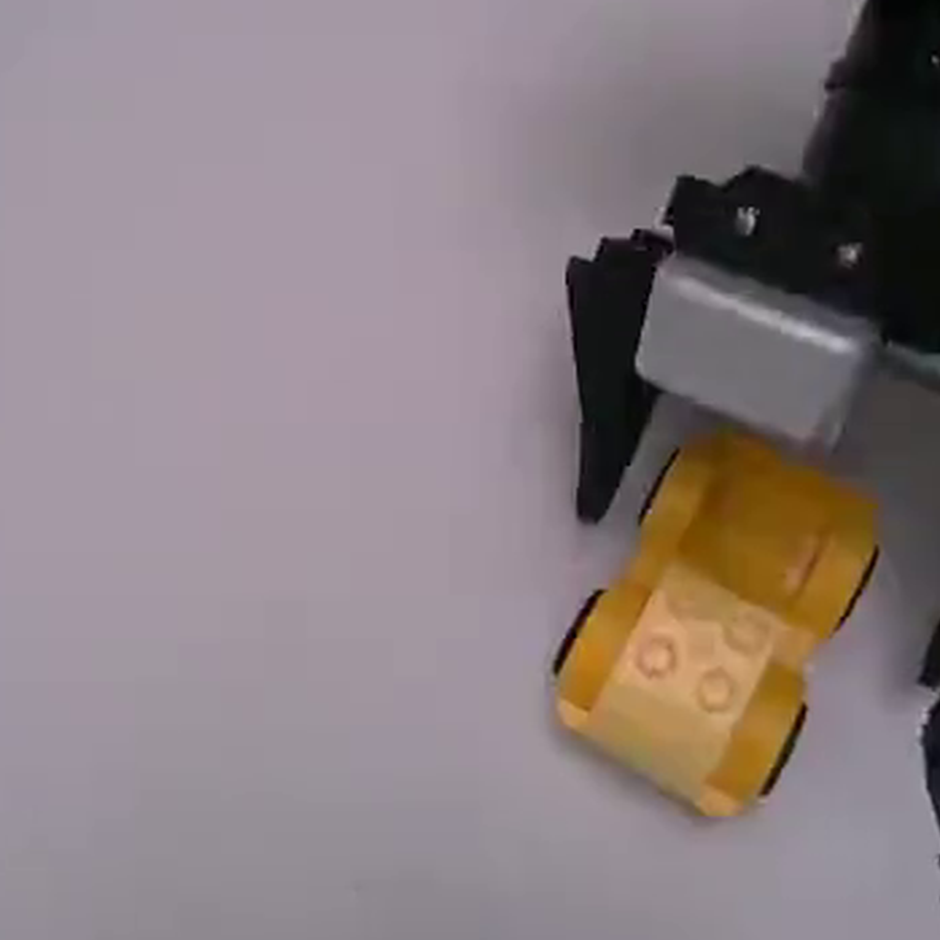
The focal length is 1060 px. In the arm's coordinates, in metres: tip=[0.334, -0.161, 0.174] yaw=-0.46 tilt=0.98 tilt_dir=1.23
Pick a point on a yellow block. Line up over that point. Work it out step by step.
Yellow block: pixel (682, 658)
Going straight down, the gripper lands at: (573, 864)
Offset right in the picture ≈ 0.032 m
Offset up in the picture ≈ 0.043 m
Picture right, in the arm's axes = (cos(yaw), sin(yaw)) = (cos(-0.46), sin(-0.46)) = (0.896, -0.444)
Picture up, in the arm's axes = (-sin(yaw), cos(yaw)) = (0.444, 0.896)
Move = offset right × picture right + offset up × picture up = 0.032 × (0.896, -0.444) + 0.043 × (0.444, 0.896) = (0.048, 0.024) m
New position = tip + move = (0.334, -0.161) + (0.048, 0.024) = (0.382, -0.137) m
Length of the move = √(0.048² + 0.024²) = 0.054 m
Already lined up (within 0.02 m)? 0.054 ≥ 0.02, so no
